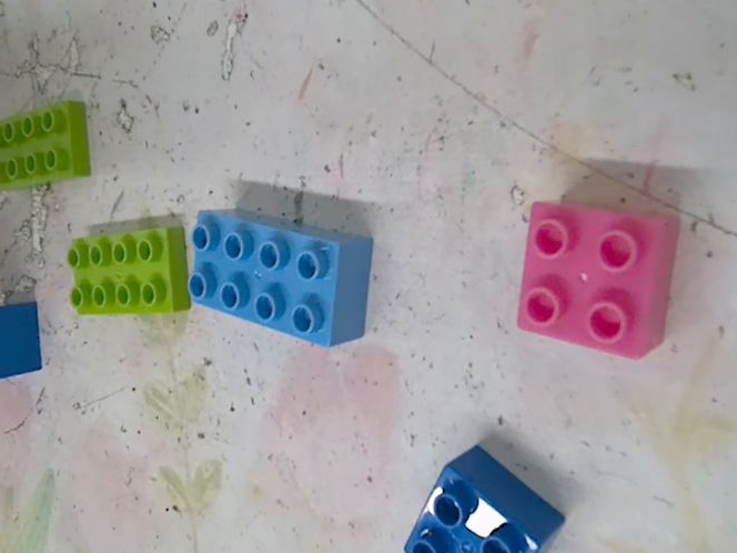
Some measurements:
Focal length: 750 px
Prompt: If a printed copy of the photo were rotated by 180 degrees twice, where would the pink square brick at <601, 255> be, right or left?
Response: right

Prompt: If the robot kept only the right half of the image, would the pink square brick at <601, 255> still be visible?
Response: yes

